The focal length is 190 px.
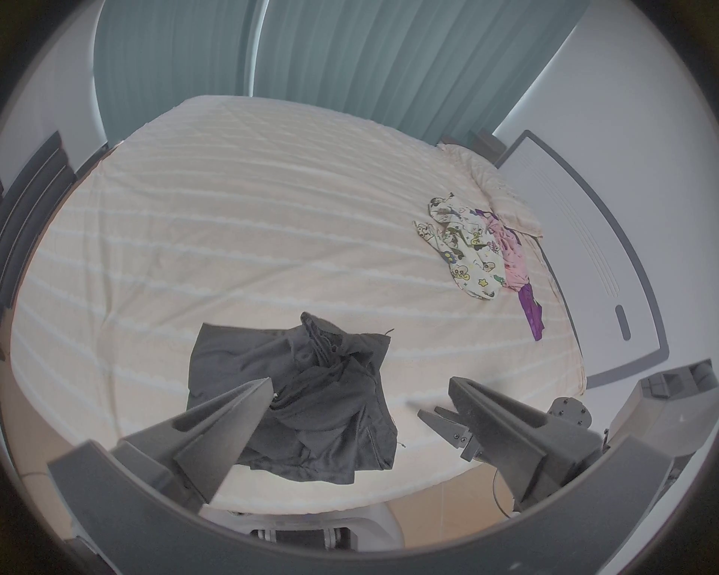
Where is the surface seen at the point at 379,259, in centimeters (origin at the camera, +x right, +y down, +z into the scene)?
(4.3, -5.8, 40.5)

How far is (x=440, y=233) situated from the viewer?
0.52 m

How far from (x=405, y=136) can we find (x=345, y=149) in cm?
59.4

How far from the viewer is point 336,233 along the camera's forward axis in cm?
40.1

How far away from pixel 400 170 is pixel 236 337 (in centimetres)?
73.1

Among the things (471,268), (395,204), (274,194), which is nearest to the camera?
(274,194)

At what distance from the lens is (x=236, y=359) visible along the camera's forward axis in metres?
0.22

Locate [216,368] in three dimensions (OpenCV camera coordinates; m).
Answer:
(-0.186, 0.106, 0.208)

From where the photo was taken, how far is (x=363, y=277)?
1.216 feet

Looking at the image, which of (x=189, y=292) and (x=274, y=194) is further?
(x=274, y=194)

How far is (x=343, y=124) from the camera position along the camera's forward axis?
2.433ft

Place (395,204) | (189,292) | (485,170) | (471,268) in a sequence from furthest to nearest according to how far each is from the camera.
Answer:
(485,170), (395,204), (471,268), (189,292)

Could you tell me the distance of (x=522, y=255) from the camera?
1.845 ft

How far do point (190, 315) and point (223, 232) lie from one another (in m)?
0.17

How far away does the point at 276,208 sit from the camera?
0.38 m

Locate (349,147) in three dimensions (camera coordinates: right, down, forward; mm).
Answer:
(-36, -518, 623)

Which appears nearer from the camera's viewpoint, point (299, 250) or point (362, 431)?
point (362, 431)

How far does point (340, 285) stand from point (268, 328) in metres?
0.14

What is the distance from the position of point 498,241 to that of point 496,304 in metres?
0.23

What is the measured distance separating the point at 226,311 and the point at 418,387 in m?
0.34

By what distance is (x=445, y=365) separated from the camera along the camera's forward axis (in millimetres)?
343

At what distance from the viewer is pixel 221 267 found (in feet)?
0.94

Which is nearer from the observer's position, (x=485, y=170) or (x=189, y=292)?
(x=189, y=292)
